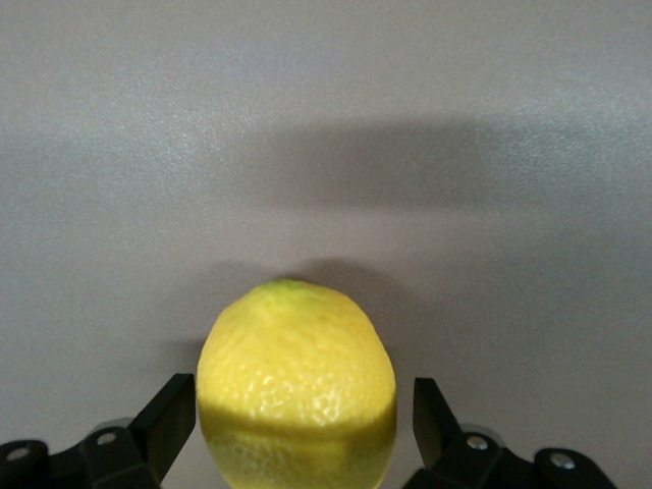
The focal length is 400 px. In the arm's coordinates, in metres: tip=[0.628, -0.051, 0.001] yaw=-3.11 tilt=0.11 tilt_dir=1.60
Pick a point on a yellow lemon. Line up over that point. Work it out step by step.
Yellow lemon: pixel (296, 382)
Going straight down, the gripper lands at: (304, 396)
Error right in the image: about 0.002 m
Error up in the image: about 0.037 m
Image right, in the arm's axes = (cos(yaw), sin(yaw)) = (cos(-3.11), sin(-3.11)) = (-1.000, -0.032)
Image up, in the arm's axes = (-sin(yaw), cos(yaw)) = (0.032, -1.000)
Move = error right * image right + error up * image up = 0.002 * (-1.000, -0.032) + 0.037 * (0.032, -1.000) = (-0.001, -0.037) m
Target = tip + move = (0.628, -0.051) + (-0.001, -0.037) = (0.627, -0.088) m
Distance to move = sqrt((-0.001)^2 + (-0.037)^2) = 0.037 m
Already lined up (within 0.02 m)? 0.037 >= 0.02, so no
